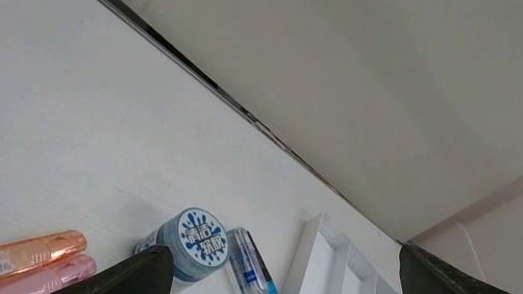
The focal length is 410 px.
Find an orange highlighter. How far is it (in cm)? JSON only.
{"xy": [27, 256], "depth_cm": 30.4}
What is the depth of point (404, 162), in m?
0.85
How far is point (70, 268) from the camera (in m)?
0.33
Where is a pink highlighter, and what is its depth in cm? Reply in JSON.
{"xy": [38, 284], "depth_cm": 30.1}
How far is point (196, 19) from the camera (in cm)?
60.5
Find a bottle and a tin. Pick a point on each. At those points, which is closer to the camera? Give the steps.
Bottle: pixel (253, 280), depth ≈ 47.4 cm
Tin: pixel (196, 245), depth ≈ 36.8 cm
Comparison: 36.8 < 47.4
Closer to the camera: tin
